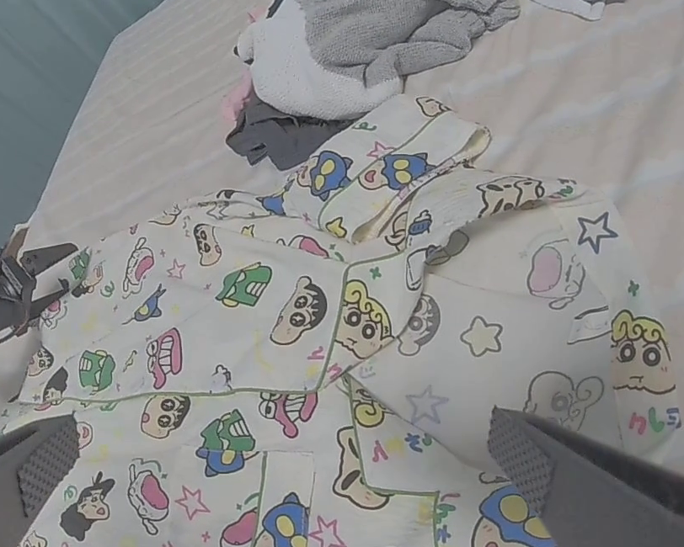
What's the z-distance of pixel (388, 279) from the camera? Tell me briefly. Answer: About 0.29 metres.
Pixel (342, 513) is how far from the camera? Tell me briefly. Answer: About 0.25 metres from the camera.
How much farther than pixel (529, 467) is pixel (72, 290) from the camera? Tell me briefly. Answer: About 0.39 metres further away.
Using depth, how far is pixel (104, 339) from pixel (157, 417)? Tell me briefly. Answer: Estimated: 0.13 metres.
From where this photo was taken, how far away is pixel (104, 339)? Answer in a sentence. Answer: It's about 0.41 metres away.
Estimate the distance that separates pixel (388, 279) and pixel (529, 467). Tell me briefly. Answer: About 0.20 metres.
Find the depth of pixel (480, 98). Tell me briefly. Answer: Depth: 0.35 metres.
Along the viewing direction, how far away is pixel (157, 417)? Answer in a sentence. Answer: Its depth is about 0.33 metres.
